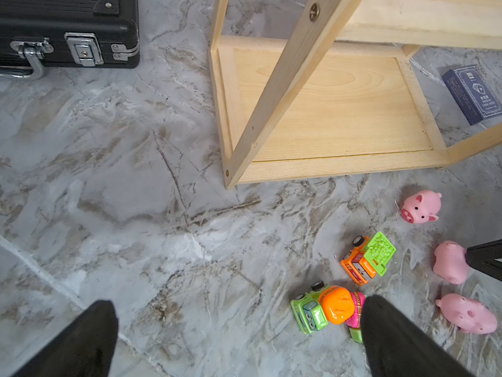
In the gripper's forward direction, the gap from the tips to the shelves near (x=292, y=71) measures 8 centimetres.
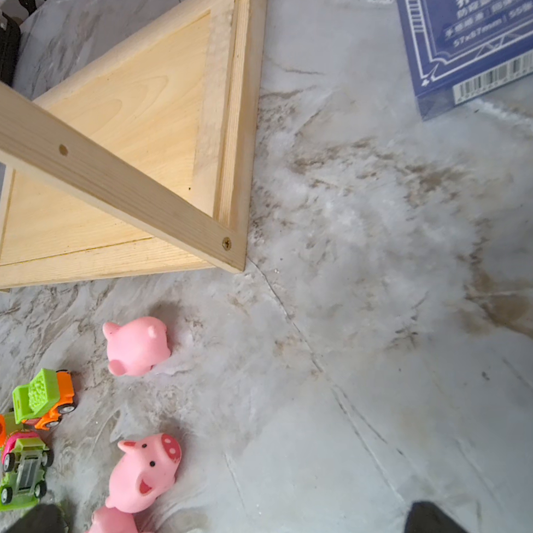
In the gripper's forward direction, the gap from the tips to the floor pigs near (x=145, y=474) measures 8 centimetres.
